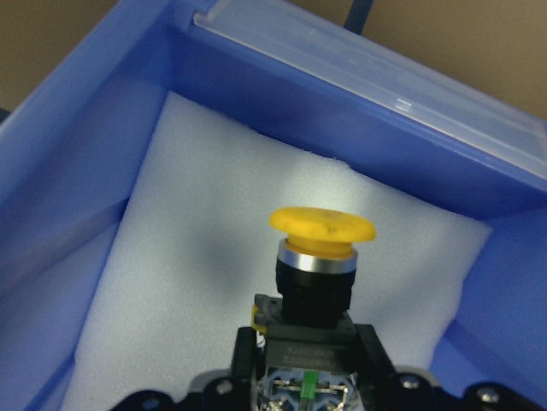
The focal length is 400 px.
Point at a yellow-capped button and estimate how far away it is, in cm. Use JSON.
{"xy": [326, 233], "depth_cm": 14.6}
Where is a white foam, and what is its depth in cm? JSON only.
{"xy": [194, 250], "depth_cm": 19.1}
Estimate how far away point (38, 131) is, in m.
0.092
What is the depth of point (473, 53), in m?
0.215
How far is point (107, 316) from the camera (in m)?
0.191
